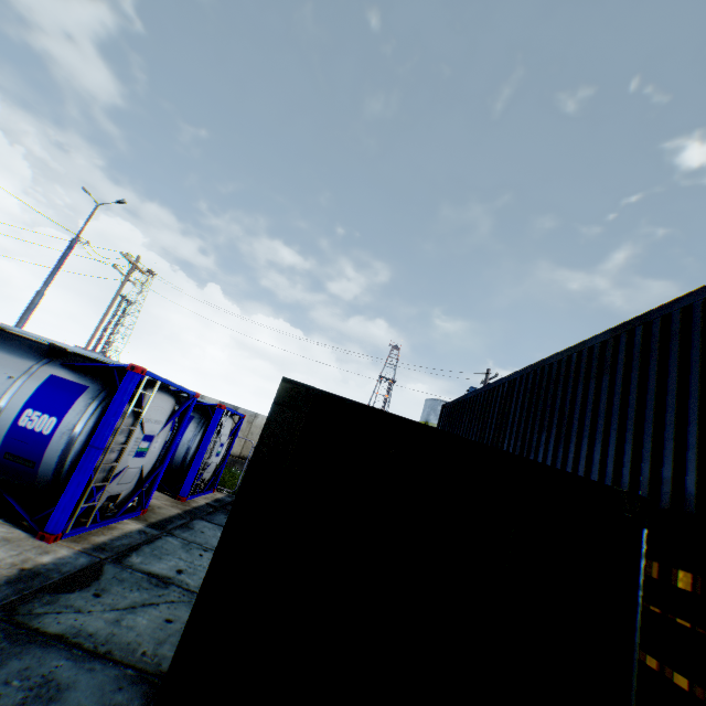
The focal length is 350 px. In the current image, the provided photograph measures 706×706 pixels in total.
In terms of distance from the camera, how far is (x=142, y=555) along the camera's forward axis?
6.20m

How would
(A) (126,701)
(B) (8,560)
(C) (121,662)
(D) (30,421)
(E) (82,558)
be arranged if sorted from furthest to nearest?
(D) (30,421)
(E) (82,558)
(B) (8,560)
(C) (121,662)
(A) (126,701)

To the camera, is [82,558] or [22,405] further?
[22,405]

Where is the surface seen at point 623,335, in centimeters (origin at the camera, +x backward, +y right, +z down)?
(-555, 426, -27)

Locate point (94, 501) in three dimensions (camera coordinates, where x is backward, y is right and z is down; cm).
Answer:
(-636, -466, 267)

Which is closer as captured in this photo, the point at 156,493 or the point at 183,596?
the point at 183,596

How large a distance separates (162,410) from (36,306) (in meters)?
11.6

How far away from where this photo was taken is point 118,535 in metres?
6.67

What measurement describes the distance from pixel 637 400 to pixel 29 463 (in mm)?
9515

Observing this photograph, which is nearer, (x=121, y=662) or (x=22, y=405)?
(x=121, y=662)

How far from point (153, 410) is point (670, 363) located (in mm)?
8834

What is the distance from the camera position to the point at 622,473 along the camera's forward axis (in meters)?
4.73

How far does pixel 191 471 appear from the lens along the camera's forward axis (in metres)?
10.7

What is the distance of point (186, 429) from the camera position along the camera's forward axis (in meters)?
11.1

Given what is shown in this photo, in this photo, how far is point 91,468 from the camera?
19.4 ft

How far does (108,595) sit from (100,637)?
0.94m

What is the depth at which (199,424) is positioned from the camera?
36.9ft

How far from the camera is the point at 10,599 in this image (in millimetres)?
4020

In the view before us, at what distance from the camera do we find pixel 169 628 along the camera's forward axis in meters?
4.46

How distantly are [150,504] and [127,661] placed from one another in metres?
6.25

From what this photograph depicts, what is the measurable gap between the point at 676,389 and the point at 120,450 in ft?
28.9

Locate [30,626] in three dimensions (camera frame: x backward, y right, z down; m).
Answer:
(-3.73, -3.41, 2.88)

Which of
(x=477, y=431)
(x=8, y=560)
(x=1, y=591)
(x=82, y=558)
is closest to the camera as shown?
(x=1, y=591)
